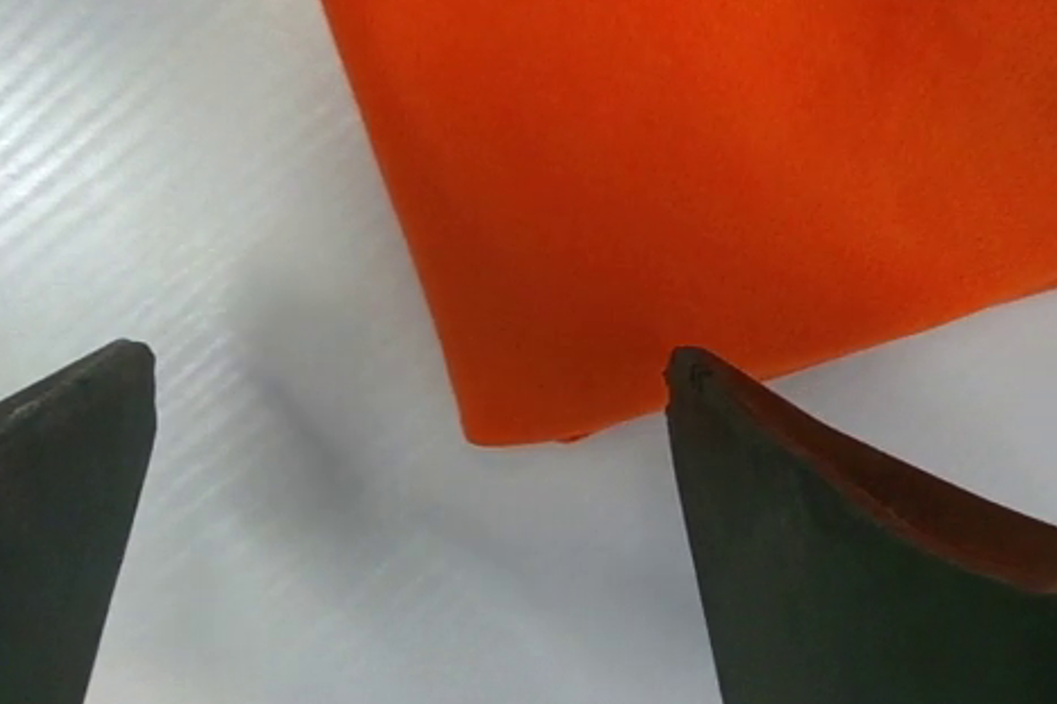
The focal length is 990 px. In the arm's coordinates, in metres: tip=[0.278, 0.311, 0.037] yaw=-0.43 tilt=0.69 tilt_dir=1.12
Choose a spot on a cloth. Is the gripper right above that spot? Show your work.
Cloth: pixel (854, 5)
Spot straight below the gripper: (410, 319)
Gap right in the picture: about 0.074 m
Gap up in the picture: about 0.054 m
Picture right, in the arm's axes = (cos(yaw), sin(yaw)) = (cos(-0.43), sin(-0.43)) = (0.909, -0.417)
Picture up, in the arm's axes = (-sin(yaw), cos(yaw)) = (0.417, 0.909)
Move = gap right * picture right + gap up * picture up = 0.074 * (0.909, -0.417) + 0.054 * (0.417, 0.909) = (0.090, 0.018) m
New position = tip + move = (0.278, 0.311) + (0.090, 0.018) = (0.368, 0.329) m
Length of the move = sqrt(0.090^2 + 0.018^2) = 0.092 m
Lined up (within 0.02 m)? 0.092 >= 0.02, so no
